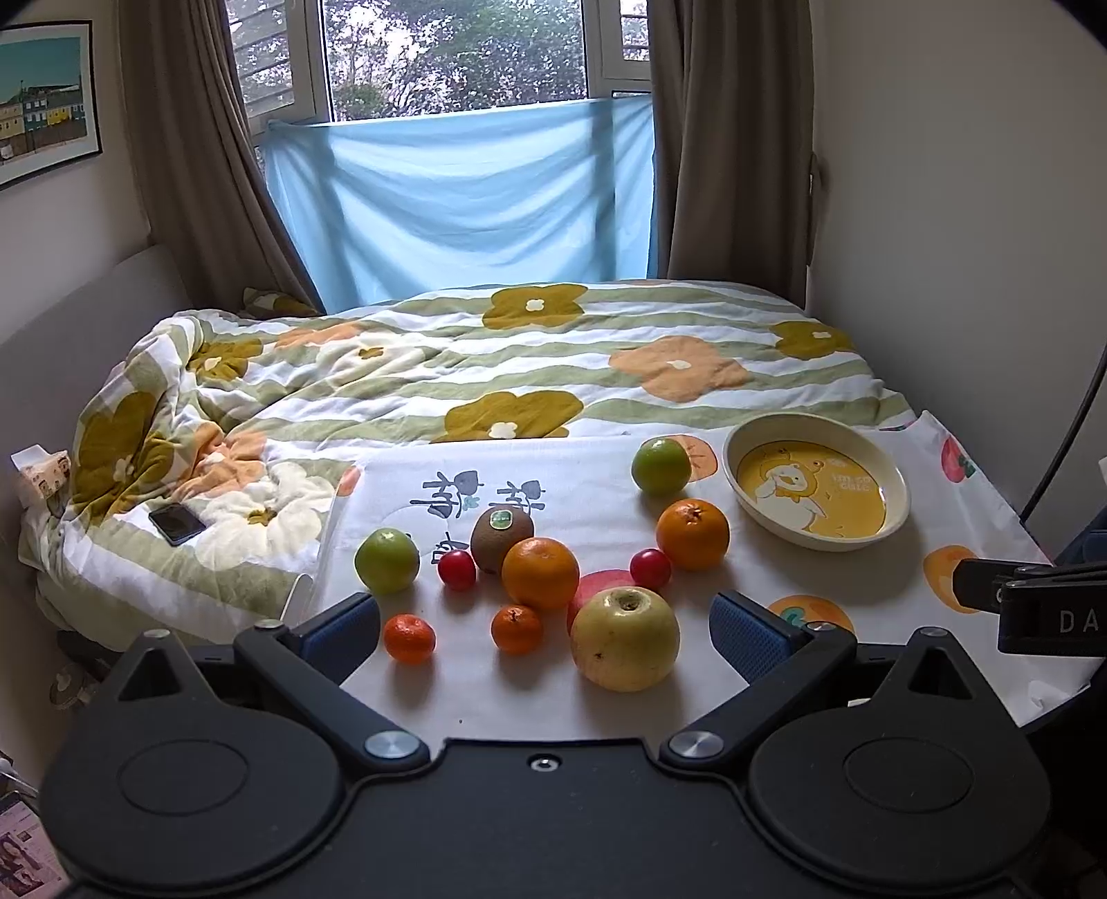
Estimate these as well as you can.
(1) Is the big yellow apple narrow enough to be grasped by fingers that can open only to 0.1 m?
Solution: yes
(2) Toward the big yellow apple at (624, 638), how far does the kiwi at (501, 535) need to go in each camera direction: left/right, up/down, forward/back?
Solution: 0.084 m to the right; 0.054 m down; 0.105 m back
